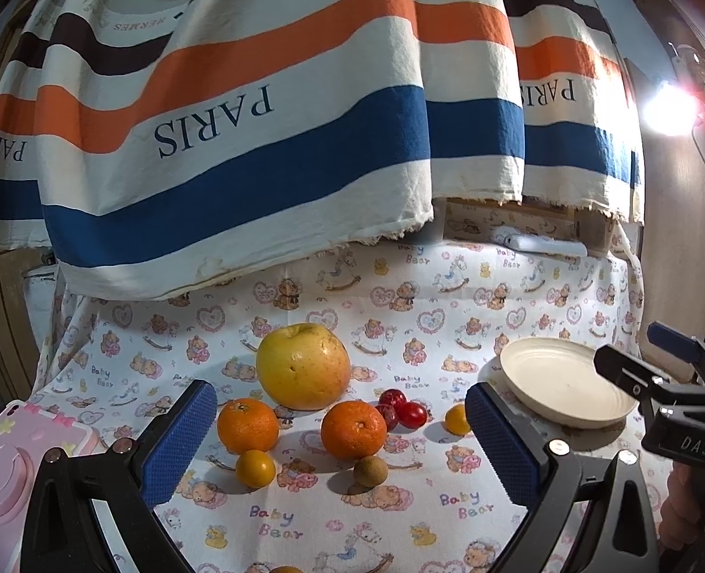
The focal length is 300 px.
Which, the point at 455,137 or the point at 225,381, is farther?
the point at 225,381

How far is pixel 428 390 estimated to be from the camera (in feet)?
0.97

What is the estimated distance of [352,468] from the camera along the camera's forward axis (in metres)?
0.19

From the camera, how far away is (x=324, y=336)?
0.26 meters

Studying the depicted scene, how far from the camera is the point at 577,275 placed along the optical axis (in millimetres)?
357

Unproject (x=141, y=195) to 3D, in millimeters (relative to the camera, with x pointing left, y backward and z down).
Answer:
(204, -223, -91)

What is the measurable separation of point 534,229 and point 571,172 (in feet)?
0.60

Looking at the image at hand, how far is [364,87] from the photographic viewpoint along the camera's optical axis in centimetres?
19.6

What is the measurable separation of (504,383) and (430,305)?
0.435 ft

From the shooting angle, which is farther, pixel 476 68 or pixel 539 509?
pixel 476 68

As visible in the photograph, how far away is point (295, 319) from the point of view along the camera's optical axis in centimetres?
32.8

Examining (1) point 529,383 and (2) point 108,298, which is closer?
(2) point 108,298

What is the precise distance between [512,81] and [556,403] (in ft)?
1.16

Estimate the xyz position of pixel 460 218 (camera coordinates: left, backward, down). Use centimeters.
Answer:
(-17.2, -43.9, -10.9)

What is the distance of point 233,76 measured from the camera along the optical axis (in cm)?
21.8

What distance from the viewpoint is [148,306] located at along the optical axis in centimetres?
29.6

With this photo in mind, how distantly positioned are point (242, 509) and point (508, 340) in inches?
14.82
